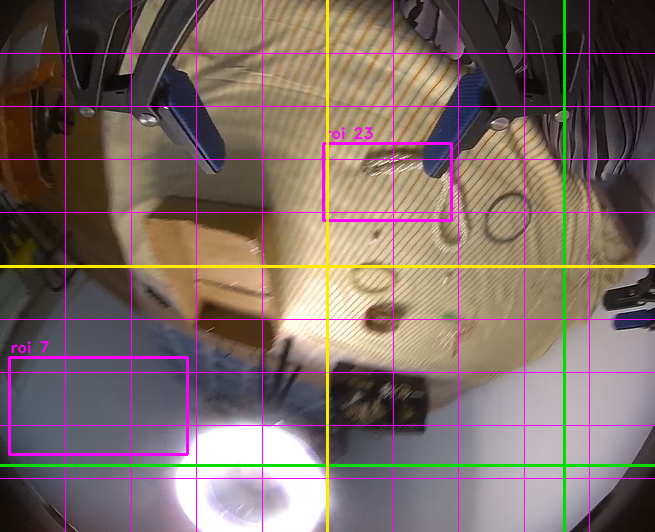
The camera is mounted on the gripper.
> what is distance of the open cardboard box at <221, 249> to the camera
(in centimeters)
Close to 34.8 cm.
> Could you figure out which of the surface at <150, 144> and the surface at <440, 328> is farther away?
The farther one is the surface at <440, 328>.
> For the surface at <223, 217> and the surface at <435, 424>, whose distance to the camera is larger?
That would be the surface at <435, 424>.
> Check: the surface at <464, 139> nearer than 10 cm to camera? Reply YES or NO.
YES
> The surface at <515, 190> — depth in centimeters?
Its depth is about 22.2 cm.
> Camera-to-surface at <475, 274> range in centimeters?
Somewhere near 30.7 cm.
